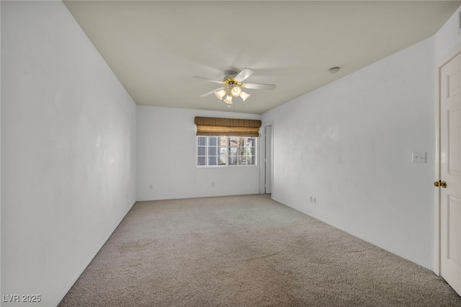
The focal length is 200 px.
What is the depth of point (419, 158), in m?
2.281
